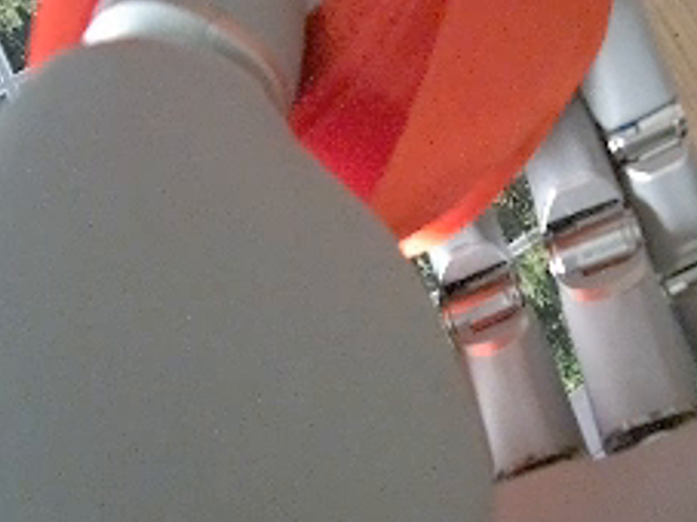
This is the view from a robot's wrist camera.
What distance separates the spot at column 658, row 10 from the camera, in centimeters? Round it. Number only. 51
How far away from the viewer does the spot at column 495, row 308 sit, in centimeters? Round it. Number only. 13
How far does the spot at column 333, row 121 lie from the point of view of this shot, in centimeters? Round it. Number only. 10
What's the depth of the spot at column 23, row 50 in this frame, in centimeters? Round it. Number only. 64
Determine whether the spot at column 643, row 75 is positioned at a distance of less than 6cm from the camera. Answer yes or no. no
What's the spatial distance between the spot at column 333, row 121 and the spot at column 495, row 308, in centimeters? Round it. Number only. 5
